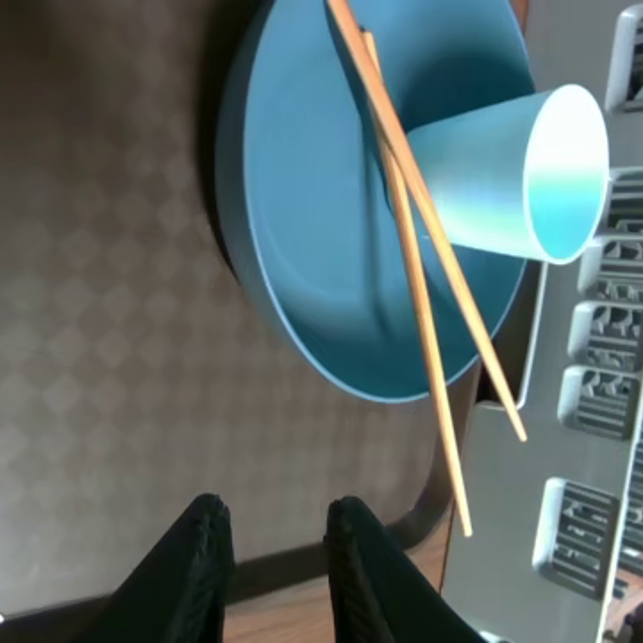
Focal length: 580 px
<question>Break down the path from the hand to the light blue cup at (511,158) into its three gripper-frame parts. [cm] Answer in JSON. Positive means right and down and forward.</question>
<answer>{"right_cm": 9.5, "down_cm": -3.0, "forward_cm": 16.7}</answer>
<question>Is the blue plate at (304,213) to the gripper's left or to its right? Answer in JSON.</question>
<answer>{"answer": "right"}</answer>
<question>if the hand moves 8cm straight ahead, does it still fall short of the blue plate at (304,213)
Answer in JSON.</question>
<answer>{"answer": true}</answer>
